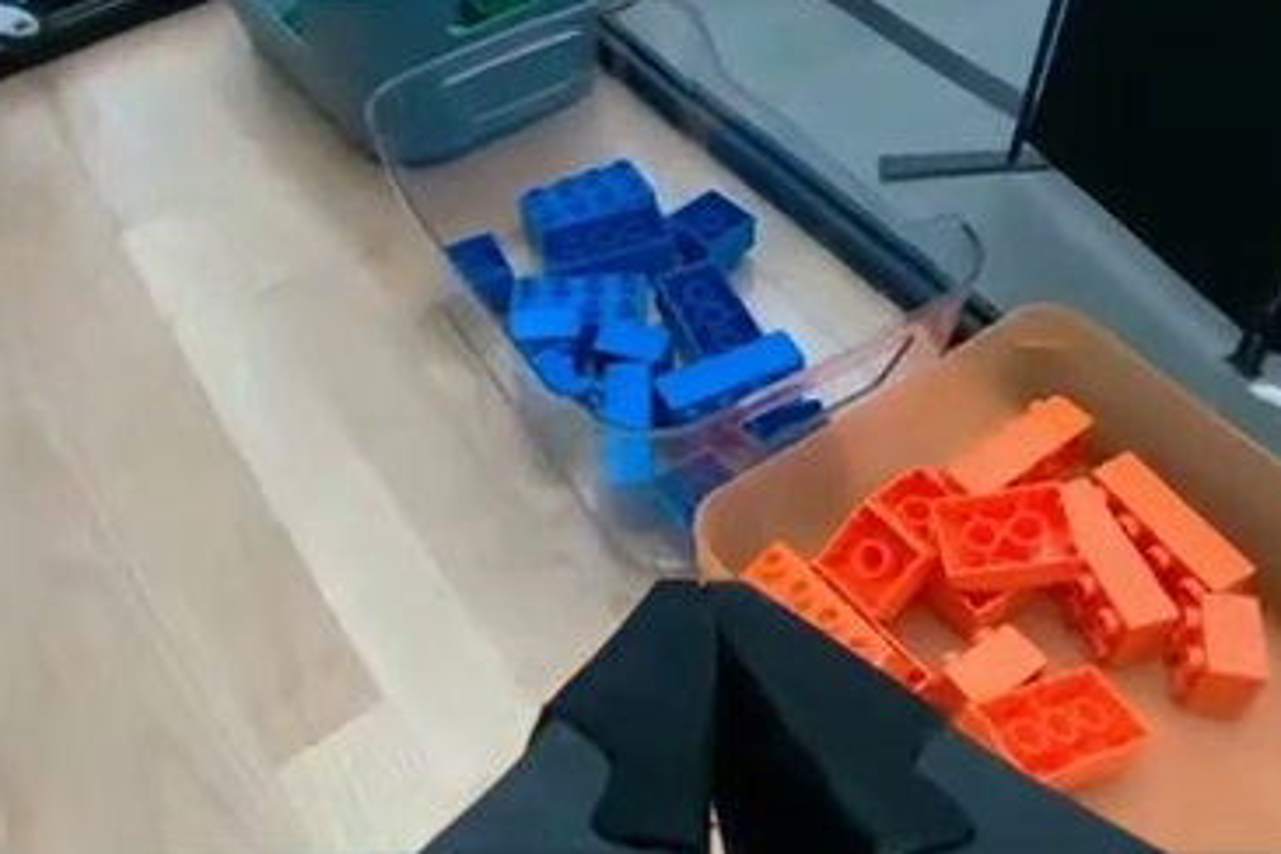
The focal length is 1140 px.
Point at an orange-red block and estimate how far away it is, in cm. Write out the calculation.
Pixel: (1006, 544)
Edges: (943, 548), (1064, 531)
Size in pixels = sqrt((1064 - 943)^2 + (548 - 531)^2) = 122 px
Physical size ≈ 4.7 cm
Depth = focal length * physical size / size in pixels = 1140 * 4.7 / 122 = 43.9 cm
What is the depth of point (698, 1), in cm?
228.3
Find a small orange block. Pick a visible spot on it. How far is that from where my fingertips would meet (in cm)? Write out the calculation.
Where the fingertips would meet: pixel (714, 624), depth ≈ 10.9 cm
Small orange block: pixel (1069, 726), depth ≈ 37.9 cm
Ahead = object depth - fingertip depth = 37.9 - 10.9 = 27.0 cm
Right of the fingertips ≈ 14.5 cm
Down from the fingertips ≈ 8.1 cm
Distance = sqrt(ahead^2 + right^2 + down^2) = sqrt(27.0^2 + 14.5^2 + 8.1^2) = 31.7 cm
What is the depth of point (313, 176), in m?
0.650
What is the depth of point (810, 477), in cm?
42.6
